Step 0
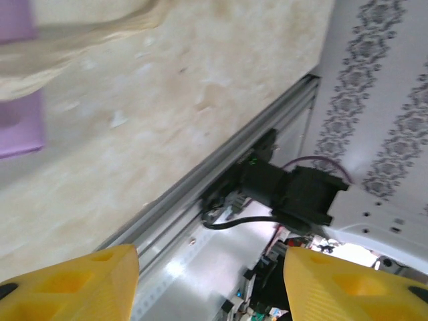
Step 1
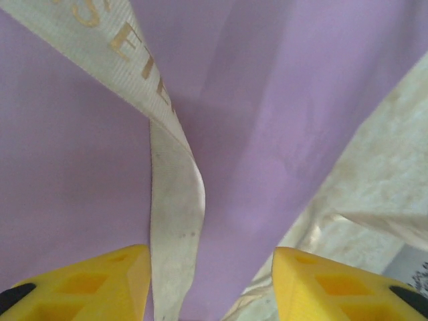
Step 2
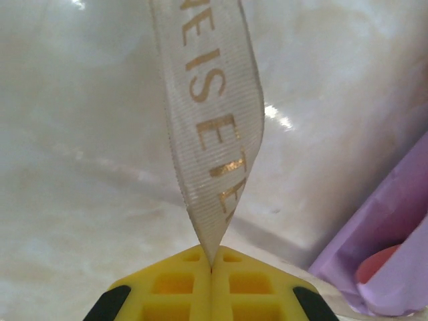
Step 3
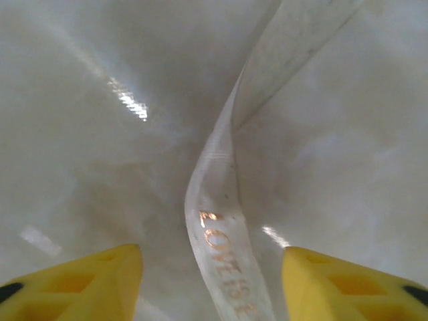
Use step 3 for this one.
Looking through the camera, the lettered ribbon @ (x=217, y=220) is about 10.5 centimeters away.
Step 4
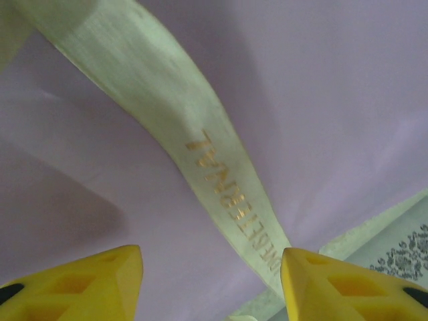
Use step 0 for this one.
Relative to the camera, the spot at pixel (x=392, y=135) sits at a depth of 55.2 centimeters.
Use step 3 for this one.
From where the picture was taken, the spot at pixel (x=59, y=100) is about 8.7 centimeters away.
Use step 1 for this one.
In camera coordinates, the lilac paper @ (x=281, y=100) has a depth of 15.4 centimeters.
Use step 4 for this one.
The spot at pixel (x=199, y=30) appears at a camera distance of 7.6 centimeters.
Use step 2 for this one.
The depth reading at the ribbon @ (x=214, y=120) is 7.2 centimeters.
